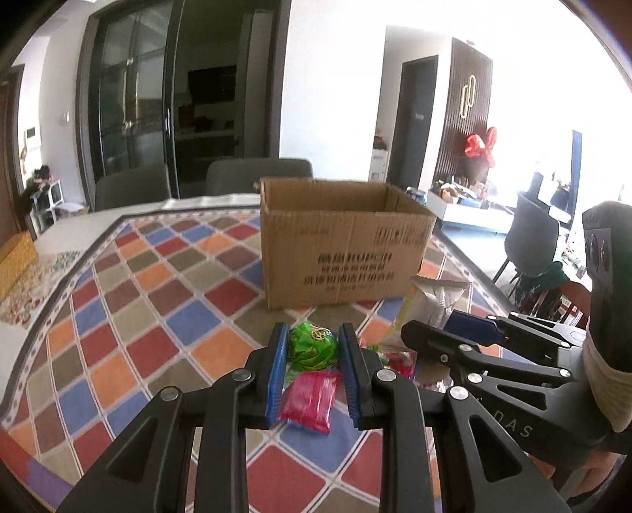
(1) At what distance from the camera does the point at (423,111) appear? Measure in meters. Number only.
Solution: 2.468
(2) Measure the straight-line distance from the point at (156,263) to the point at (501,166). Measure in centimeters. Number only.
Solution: 320.5
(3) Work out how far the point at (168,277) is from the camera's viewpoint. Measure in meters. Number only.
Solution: 0.381
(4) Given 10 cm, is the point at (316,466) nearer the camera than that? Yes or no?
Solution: no
